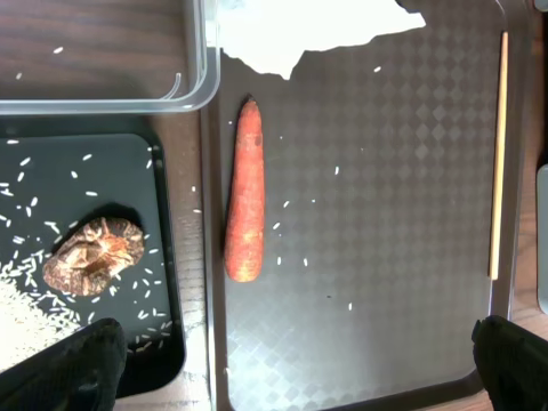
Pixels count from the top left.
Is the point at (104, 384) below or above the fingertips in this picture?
Below
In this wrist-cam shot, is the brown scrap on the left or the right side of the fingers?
left
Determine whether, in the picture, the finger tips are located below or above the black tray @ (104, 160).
Below
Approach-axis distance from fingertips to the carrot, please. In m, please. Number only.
0.184
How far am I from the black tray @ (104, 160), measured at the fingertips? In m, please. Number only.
0.225
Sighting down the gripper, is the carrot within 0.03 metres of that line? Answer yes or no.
No
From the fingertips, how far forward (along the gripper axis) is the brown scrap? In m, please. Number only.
0.138
